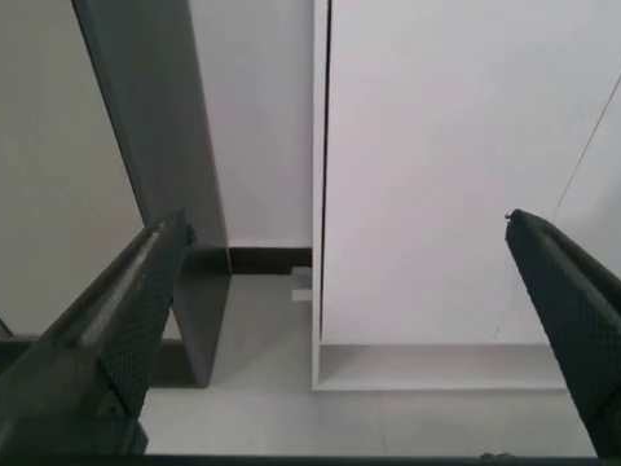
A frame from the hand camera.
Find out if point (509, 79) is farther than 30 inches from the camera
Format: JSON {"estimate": false}
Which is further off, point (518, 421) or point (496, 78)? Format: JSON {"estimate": "point (518, 421)"}
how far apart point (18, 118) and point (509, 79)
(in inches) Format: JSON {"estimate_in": 13.6}
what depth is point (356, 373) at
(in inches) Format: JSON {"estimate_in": 21.3}
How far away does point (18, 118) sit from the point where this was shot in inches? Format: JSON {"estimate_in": 12.1}
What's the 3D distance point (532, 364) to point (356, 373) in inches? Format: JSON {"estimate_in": 9.1}
